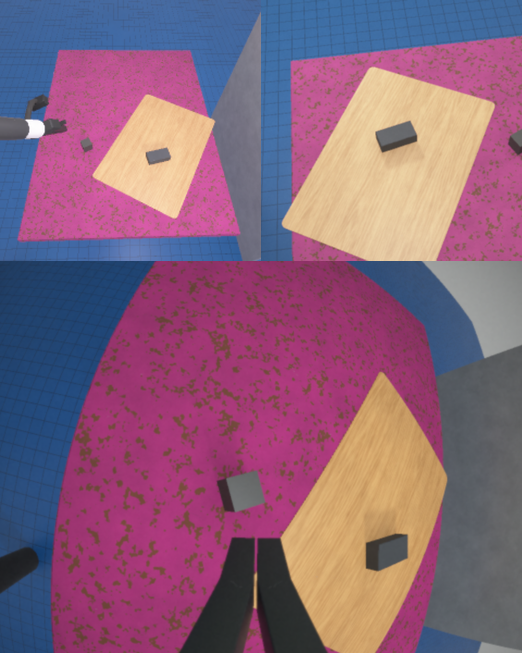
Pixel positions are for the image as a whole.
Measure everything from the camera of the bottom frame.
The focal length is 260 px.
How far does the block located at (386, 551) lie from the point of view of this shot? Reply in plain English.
13.1 inches from the camera.

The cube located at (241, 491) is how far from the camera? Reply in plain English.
9.7 inches, roughly.

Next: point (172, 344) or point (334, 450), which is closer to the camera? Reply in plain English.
It looks like point (172, 344) is nearer.

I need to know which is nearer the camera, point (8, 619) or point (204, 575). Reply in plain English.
Point (204, 575), I think.

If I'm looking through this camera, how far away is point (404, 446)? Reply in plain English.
About 16.9 inches from the camera.

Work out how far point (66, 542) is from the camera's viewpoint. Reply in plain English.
Approximately 7.6 inches.

